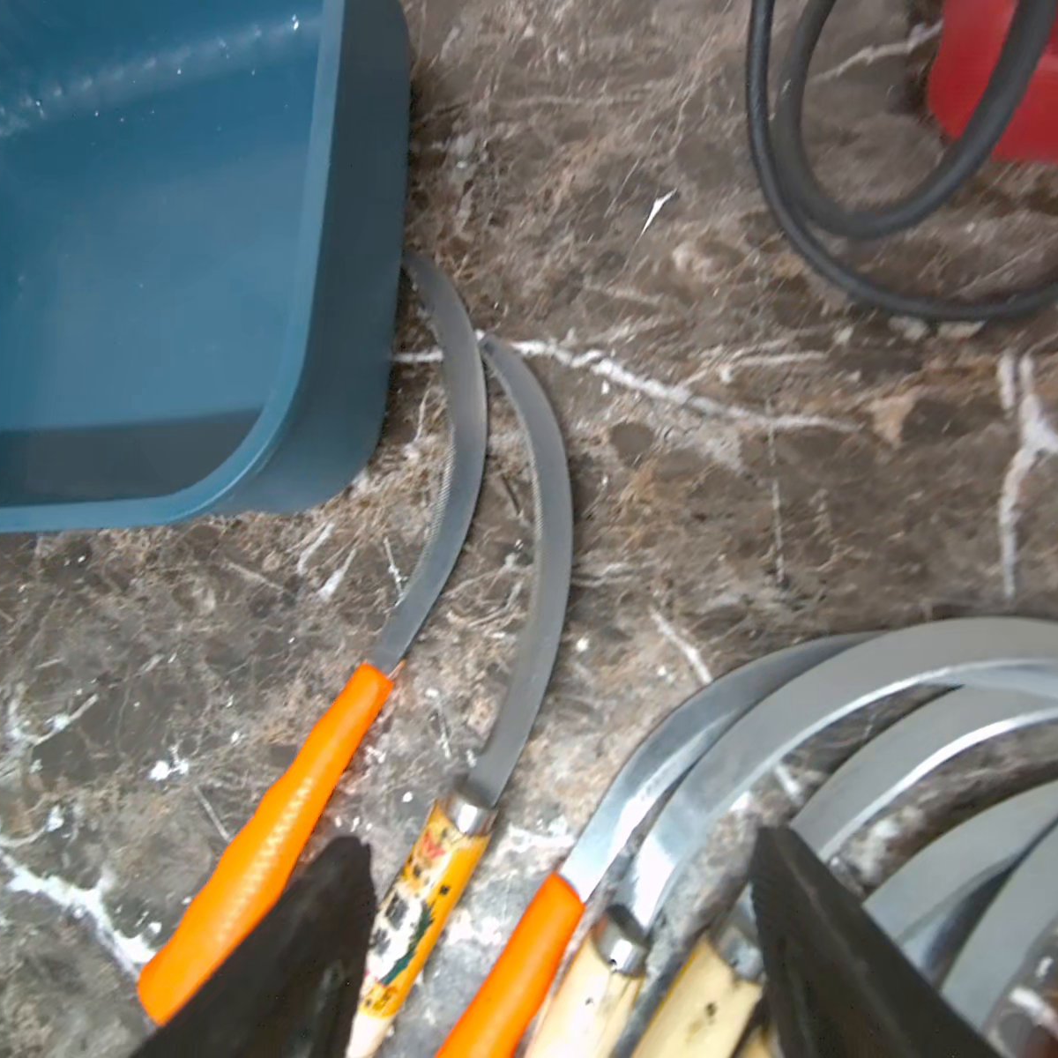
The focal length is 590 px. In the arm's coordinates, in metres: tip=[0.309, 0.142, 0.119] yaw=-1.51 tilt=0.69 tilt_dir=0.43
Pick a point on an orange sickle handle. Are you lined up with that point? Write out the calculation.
Orange sickle handle: at (257, 865)
Where the gripper would land if it went straight down: (658, 749)
Offset right in the picture ≈ -0.145 m
Offset up in the picture ≈ -0.043 m
Picture right, in the arm's axes = (cos(yaw), sin(yaw)) = (cos(-1.51), sin(-1.51)) = (0.061, -0.998)
Picture up, in the arm's axes = (-sin(yaw), cos(yaw)) = (0.998, 0.061)
Move = offset right × picture right + offset up × picture up = -0.145 × (0.061, -0.998) + (-0.043) × (0.998, 0.061) = (-0.052, 0.142) m
Goal = tip + move = (0.309, 0.142) + (-0.052, 0.142) = (0.257, 0.284) m
Distance to move = √((-0.052)² + 0.142²) = 0.151 m
Lined up (within 0.02 m)? 0.151 ≥ 0.02, so no
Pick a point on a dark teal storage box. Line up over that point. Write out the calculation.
Dark teal storage box: at (63, 211)
Where the gripper would land if it went straight down: (658, 749)
Offset right in the picture ≈ -0.301 m
Offset up in the picture ≈ 0.235 m
Picture right, in the arm's axes = (cos(yaw), sin(yaw)) = (cos(-1.51), sin(-1.51)) = (0.061, -0.998)
Picture up, in the arm's axes = (-sin(yaw), cos(yaw)) = (0.998, 0.061)
Move = offset right × picture right + offset up × picture up = -0.301 × (0.061, -0.998) + 0.235 × (0.998, 0.061) = (0.216, 0.315) m
Goal = tip + move = (0.309, 0.142) + (0.216, 0.315) = (0.525, 0.457) m
Distance to move = √(0.216² + 0.315²) = 0.382 m
Lined up to begin with (within 0.02 m)? 0.382 ≥ 0.02, so no
